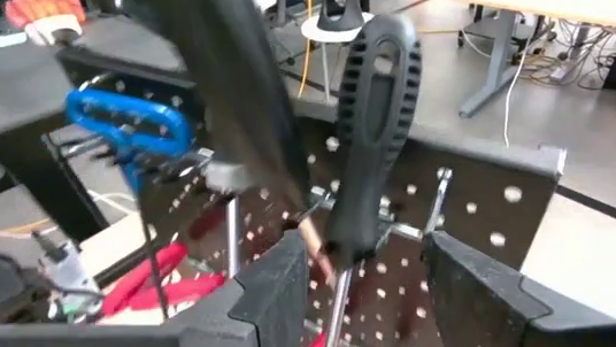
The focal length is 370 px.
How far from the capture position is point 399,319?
0.673 ft

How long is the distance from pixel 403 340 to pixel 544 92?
272.2 cm

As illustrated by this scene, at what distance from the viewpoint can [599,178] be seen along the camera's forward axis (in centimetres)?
175.1

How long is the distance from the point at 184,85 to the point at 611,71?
2.94 meters

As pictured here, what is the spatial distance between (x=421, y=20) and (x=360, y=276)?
376.8cm

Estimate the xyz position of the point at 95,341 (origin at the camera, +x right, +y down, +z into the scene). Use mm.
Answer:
(-20, 16, 35)

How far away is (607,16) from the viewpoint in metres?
1.51

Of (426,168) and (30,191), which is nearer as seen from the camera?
(426,168)

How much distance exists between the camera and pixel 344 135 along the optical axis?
0.14m

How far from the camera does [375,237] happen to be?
0.470 feet

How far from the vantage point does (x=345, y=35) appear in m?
1.81

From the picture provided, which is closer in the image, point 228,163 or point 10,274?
point 228,163

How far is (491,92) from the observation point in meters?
2.29

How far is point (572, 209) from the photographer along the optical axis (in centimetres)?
162.7

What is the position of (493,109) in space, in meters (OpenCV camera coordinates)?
(1.168, -0.401, 2.260)

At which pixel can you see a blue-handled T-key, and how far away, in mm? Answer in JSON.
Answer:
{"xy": [131, 116], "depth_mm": 215}

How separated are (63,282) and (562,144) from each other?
2294 mm

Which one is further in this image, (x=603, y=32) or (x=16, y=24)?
(x=603, y=32)
